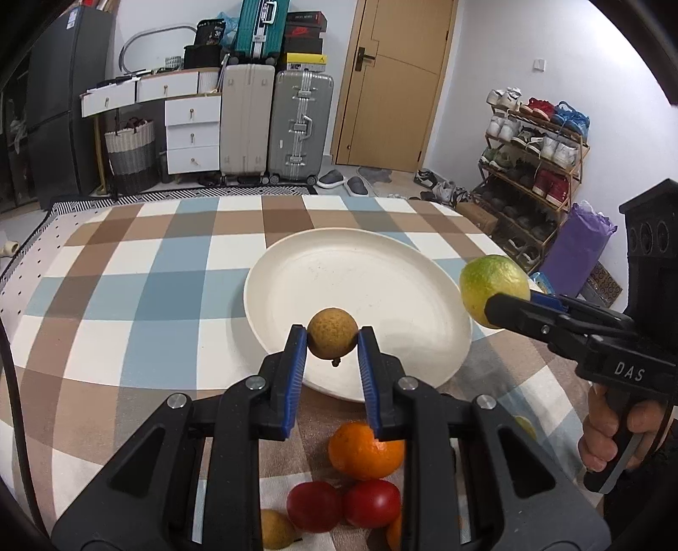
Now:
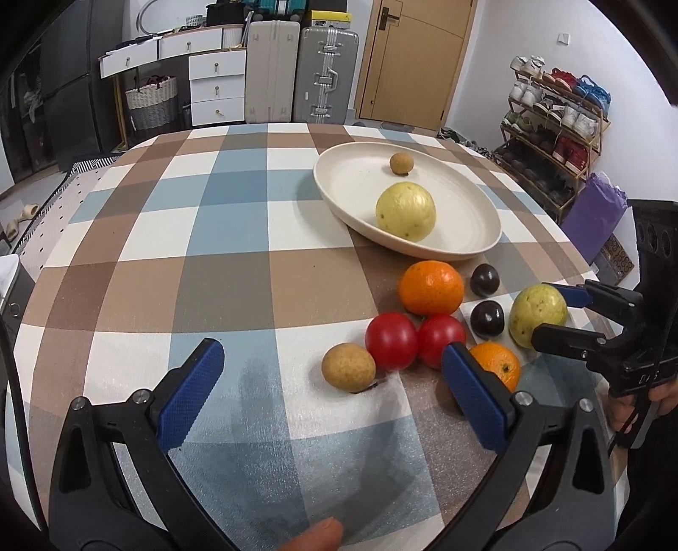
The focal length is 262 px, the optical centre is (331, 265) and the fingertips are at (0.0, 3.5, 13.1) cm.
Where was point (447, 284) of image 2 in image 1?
[377, 454]
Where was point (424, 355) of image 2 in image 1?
[350, 519]
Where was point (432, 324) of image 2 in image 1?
[360, 491]
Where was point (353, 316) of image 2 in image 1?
[279, 471]
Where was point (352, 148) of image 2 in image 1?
[297, 240]
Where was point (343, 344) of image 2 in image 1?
[262, 510]
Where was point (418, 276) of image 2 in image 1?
[346, 446]
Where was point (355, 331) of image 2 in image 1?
[277, 494]
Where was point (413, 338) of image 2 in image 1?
[338, 506]
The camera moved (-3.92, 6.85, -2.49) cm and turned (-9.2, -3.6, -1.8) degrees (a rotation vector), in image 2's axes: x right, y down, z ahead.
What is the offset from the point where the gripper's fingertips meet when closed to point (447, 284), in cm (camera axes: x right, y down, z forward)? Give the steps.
Match in image 1: (377, 454)
Lens distortion: too large to triangulate
Depth by eye ~ 14.0 cm
Right of the camera ~ 6.7 cm
Down from the camera ~ 1.1 cm
From the fingertips = (right, down, depth) - fingertips = (6.7, 1.1, 14.0) - (0.0, 3.5, 13.1) = (6.7, -2.4, 0.9) cm
Is that point where the fingertips would close? no
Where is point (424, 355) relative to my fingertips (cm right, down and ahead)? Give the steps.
Match in image 1: (350, 519)
Lens distortion: too large to triangulate
Depth by eye ~ 12.9 cm
Right of the camera ~ 5.0 cm
Down from the camera ~ 4.8 cm
From the fingertips = (right, down, depth) - fingertips = (5.0, 4.8, 12.9) - (0.0, 3.5, 13.1) = (5.0, 1.3, -0.2) cm
Is that point where the fingertips would close? no
